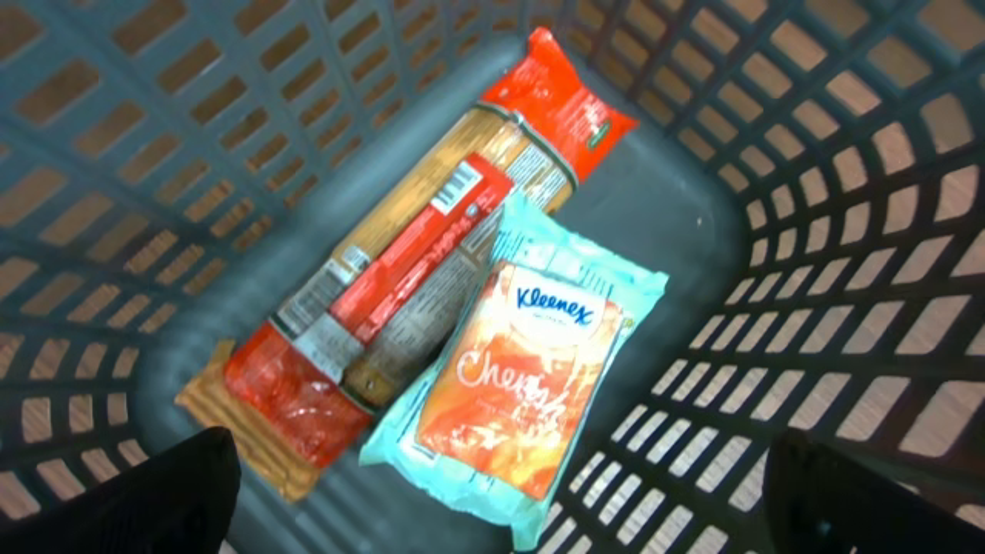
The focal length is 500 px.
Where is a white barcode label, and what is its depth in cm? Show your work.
Pixel: (464, 179)
Opposite edges: (434, 206), (473, 167)
Apparent size = √((473 − 434)² + (206 − 167)²) = 55 px
Real size ≈ 3.3 cm
Distance from the camera = focal length × real size / apparent size = 500 × 3.3 / 55 = 30.0 cm
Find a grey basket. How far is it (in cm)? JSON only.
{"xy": [217, 123], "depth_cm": 21.6}
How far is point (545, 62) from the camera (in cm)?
31.8
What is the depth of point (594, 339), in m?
0.181
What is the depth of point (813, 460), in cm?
7.8
